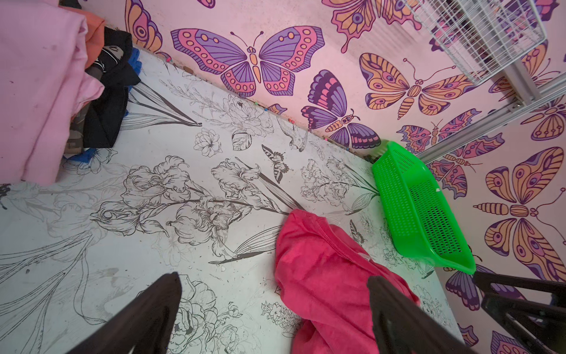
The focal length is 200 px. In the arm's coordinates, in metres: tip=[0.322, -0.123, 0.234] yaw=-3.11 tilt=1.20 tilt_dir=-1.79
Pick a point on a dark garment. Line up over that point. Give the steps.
Dark garment: at (107, 111)
Spot straight below the gripper: (179, 316)
Error right in the picture: about -0.166 m
Error up in the picture: about 0.221 m
Picture right, in the arm's axes = (cos(yaw), sin(yaw)) = (cos(-3.11), sin(-3.11)) = (-1.000, -0.032)
Picture up, in the arm's axes = (-sin(yaw), cos(yaw)) = (0.032, -1.000)
Move = error right * picture right + error up * picture up = -0.166 * (-1.000, -0.032) + 0.221 * (0.032, -1.000) = (0.173, -0.216) m
New position = tip + move = (0.322, -0.123) + (0.173, -0.216) = (0.495, -0.339) m
Distance to move = sqrt(0.173^2 + (-0.216)^2) = 0.277 m
Lined up before the move (within 0.02 m)? 0.277 >= 0.02, so no
